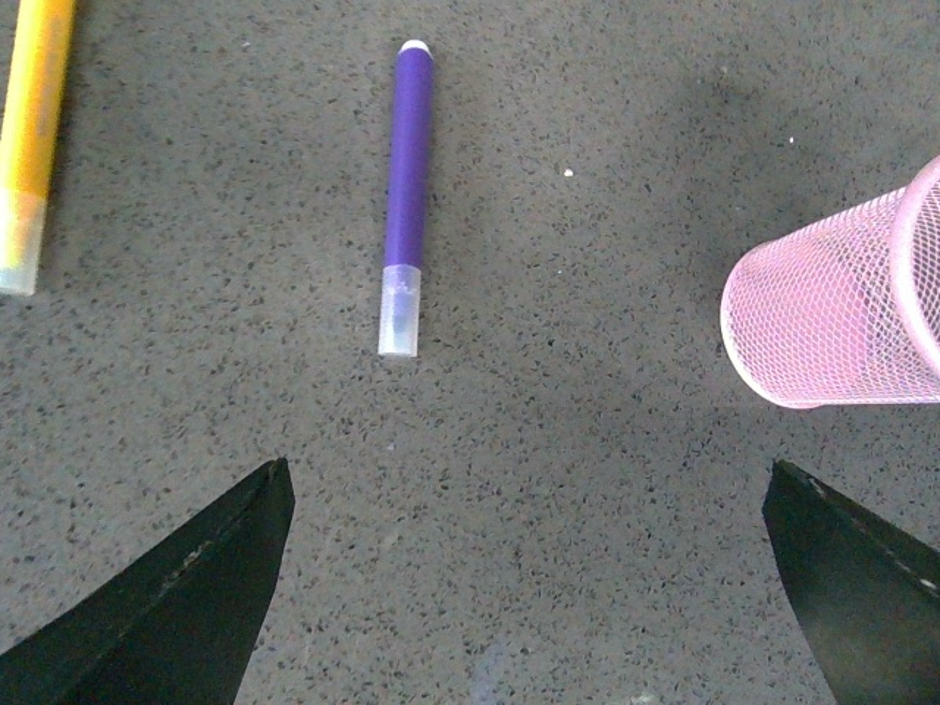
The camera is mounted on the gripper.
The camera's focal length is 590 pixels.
how far do I still have to push forward to be even with the purple pen at (416, 65)
(a) 10 centimeters
(b) 19 centimeters
b

to get to the yellow marker at (31, 66), which way does the gripper go and how far on each axis
(a) 17 centimeters left / 6 centimeters up / 16 centimeters forward
(b) 17 centimeters left / 6 centimeters down / 16 centimeters forward
(c) 17 centimeters right / 6 centimeters up / 16 centimeters forward
(d) 17 centimeters right / 6 centimeters down / 16 centimeters forward
a

Relative to my fingertips, how far to the side is the purple pen at (416, 65)?
(a) 3 centimeters right
(b) 3 centimeters left
b

